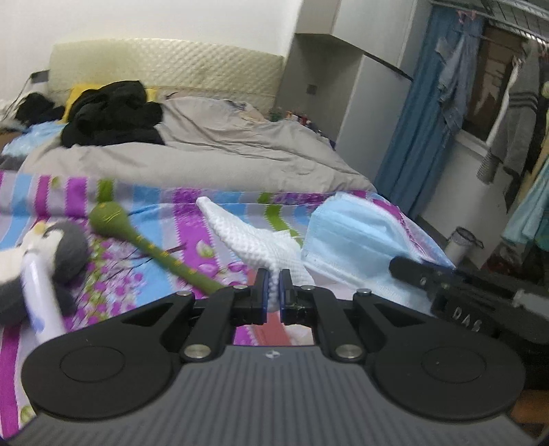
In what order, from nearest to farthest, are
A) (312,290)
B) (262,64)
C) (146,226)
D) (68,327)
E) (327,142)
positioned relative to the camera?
(312,290) < (68,327) < (146,226) < (327,142) < (262,64)

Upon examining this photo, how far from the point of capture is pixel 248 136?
42.50 inches

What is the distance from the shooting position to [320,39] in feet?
5.589

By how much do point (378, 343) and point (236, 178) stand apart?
74.0cm

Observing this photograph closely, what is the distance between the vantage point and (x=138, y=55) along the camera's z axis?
1.392m

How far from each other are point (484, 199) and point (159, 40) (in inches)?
115.01

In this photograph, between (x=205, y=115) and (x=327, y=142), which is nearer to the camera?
(x=205, y=115)

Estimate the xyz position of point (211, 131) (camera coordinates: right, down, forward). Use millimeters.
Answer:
(-267, -361, 1037)

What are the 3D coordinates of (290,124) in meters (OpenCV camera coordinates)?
(0.090, -0.516, 1.376)

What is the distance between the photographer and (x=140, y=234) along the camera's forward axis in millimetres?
544

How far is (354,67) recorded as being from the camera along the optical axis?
1.761 meters

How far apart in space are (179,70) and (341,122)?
1356 mm

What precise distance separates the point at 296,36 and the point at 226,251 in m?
2.027

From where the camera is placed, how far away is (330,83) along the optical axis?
203.3 centimetres

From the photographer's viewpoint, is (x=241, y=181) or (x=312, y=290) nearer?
(x=312, y=290)

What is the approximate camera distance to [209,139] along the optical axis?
102.8 cm

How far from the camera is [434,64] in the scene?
1.810 meters

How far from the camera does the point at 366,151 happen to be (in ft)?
7.529

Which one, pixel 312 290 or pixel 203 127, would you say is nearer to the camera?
pixel 312 290

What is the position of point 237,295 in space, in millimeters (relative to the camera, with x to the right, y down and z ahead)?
(-14, 32, 98)

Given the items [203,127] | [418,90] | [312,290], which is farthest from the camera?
[418,90]

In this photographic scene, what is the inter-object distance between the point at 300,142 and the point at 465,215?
5.852ft

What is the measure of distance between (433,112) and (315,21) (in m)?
1.339
